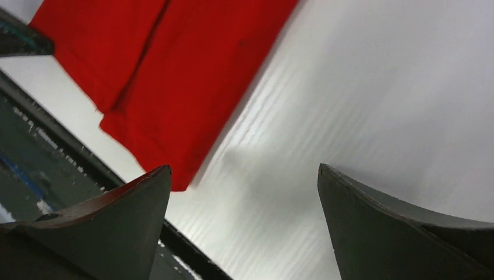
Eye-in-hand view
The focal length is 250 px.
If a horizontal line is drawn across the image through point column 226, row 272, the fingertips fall above it.
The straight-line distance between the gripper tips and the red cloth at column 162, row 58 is 10.5 centimetres.
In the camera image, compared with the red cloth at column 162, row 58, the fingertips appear lower.
